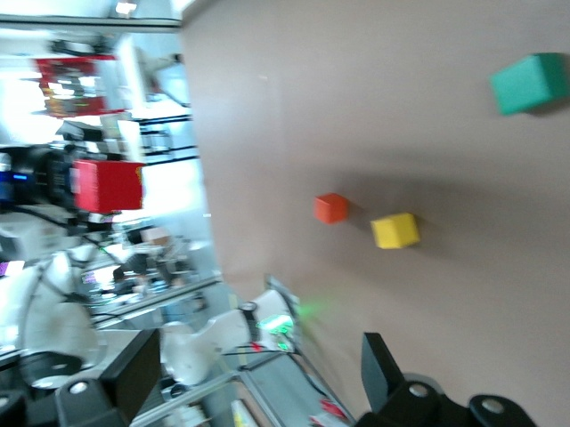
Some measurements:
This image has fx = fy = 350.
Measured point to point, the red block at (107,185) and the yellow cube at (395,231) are 44 cm apart.
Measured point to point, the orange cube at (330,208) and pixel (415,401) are 64 cm apart.
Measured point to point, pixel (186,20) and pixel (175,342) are 115 cm apart.
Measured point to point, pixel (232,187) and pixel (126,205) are 94 cm apart.
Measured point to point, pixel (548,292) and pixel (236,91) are 94 cm apart.
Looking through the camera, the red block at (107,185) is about 36 cm away.
